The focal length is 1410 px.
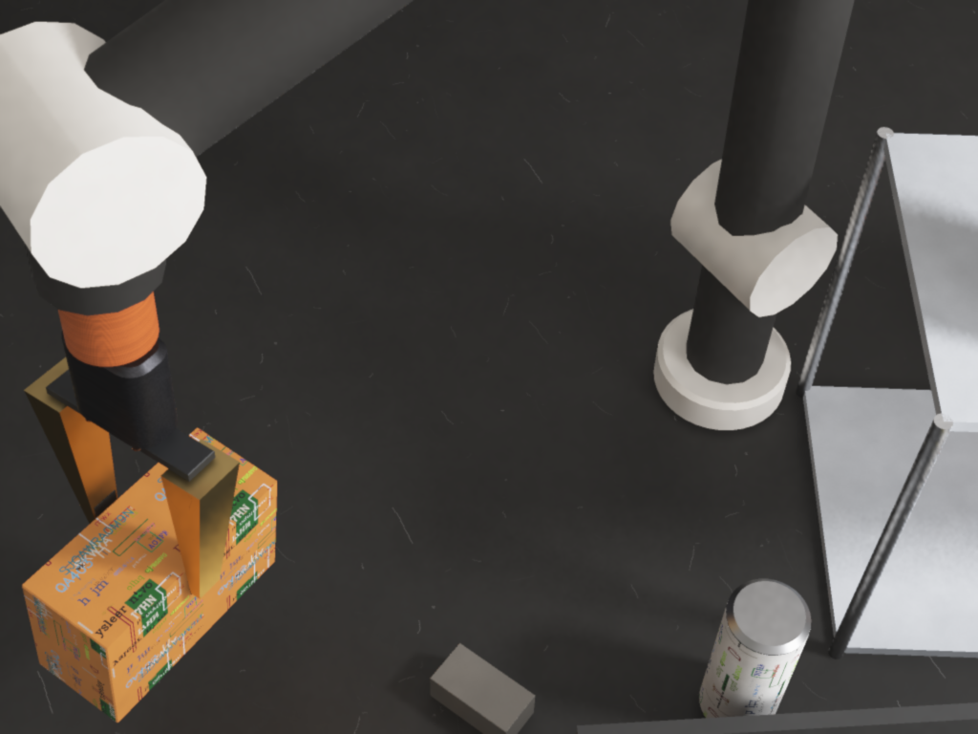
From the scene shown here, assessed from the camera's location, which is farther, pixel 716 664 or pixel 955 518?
pixel 955 518

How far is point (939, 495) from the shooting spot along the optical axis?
1082 mm

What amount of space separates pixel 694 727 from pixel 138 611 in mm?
355

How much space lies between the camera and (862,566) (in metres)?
1.043

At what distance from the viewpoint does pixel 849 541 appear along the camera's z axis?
105.6cm

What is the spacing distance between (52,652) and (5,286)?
1.540 feet

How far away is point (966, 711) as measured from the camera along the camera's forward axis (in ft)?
2.966

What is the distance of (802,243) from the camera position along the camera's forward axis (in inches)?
38.38

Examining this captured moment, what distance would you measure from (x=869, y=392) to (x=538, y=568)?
314 millimetres

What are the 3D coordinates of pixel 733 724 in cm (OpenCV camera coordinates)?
(15.5, 22.7, 89.6)

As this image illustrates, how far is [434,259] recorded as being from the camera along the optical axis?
123.4 cm

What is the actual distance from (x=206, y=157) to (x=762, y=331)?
0.551 meters

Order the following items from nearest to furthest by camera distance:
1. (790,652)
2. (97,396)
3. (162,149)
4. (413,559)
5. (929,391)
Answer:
(162,149), (97,396), (790,652), (413,559), (929,391)

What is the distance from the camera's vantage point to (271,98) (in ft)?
2.065

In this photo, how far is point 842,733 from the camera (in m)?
0.905

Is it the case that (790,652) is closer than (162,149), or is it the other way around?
(162,149)

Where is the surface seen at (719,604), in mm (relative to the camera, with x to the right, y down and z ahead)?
(169, 173, 1032)
